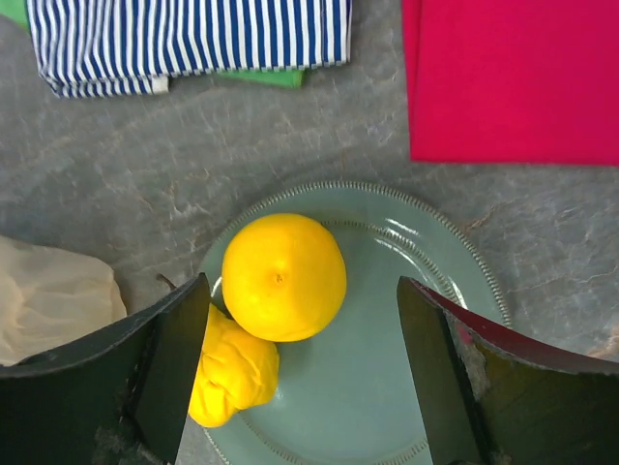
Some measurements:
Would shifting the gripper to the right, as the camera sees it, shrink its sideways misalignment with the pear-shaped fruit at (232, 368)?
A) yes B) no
B) no
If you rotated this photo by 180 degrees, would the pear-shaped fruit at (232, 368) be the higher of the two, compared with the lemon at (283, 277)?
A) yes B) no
A) yes
